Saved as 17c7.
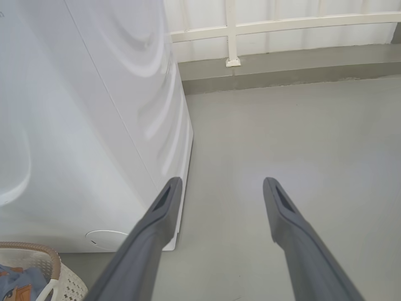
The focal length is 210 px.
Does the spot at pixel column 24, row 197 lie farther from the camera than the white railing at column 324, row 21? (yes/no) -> No
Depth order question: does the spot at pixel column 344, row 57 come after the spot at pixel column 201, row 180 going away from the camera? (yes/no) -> Yes
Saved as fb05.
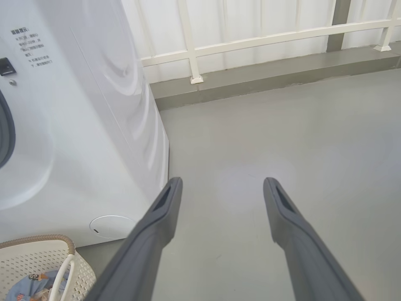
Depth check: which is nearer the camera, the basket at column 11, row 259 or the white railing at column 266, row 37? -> The basket
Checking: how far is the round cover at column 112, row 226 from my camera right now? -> Approximately 496 mm
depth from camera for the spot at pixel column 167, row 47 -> Approximately 1045 mm
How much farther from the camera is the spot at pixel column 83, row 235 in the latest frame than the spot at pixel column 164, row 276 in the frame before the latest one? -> 91 mm
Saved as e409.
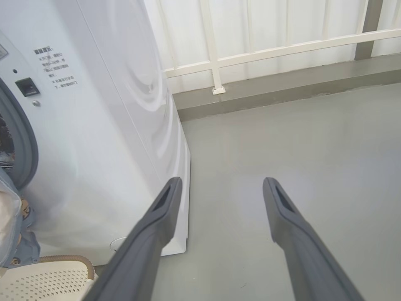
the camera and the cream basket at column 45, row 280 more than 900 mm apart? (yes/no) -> No
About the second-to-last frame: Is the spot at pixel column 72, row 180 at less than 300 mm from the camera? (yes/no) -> No
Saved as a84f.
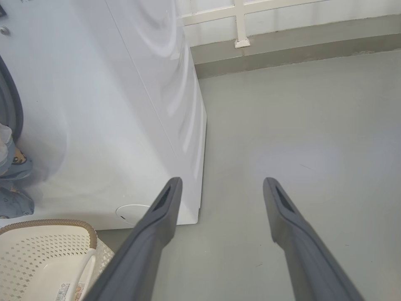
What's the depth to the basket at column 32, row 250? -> Approximately 463 mm
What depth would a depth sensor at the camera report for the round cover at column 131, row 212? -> Approximately 421 mm
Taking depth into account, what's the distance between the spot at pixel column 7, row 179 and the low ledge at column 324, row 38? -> Approximately 1159 mm
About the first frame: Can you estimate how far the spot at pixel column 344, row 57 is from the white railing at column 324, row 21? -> Approximately 208 mm
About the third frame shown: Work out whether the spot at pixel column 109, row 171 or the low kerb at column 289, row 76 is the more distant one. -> The low kerb at column 289, row 76
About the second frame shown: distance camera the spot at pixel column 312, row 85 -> Approximately 1065 mm
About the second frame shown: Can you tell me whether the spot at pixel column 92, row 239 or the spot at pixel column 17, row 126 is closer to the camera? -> The spot at pixel column 17, row 126
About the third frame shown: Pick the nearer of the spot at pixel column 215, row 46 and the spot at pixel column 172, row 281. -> The spot at pixel column 172, row 281
